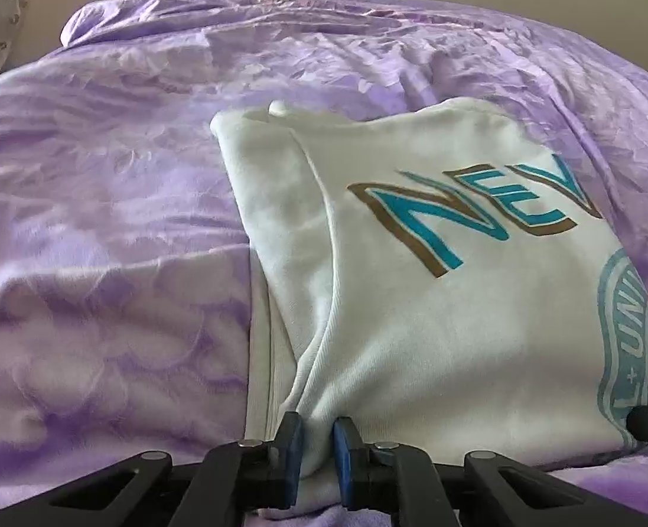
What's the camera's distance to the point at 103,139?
~33.2 cm

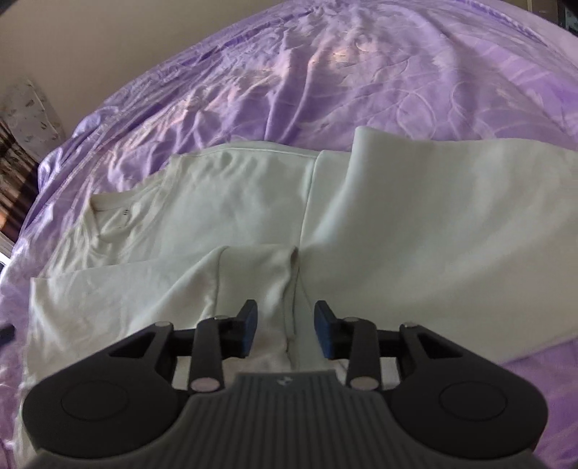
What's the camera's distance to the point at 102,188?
~36.2 cm

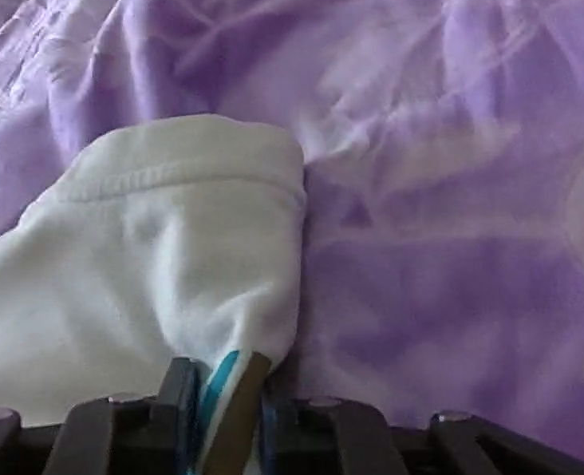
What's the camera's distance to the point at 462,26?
~18.5 cm

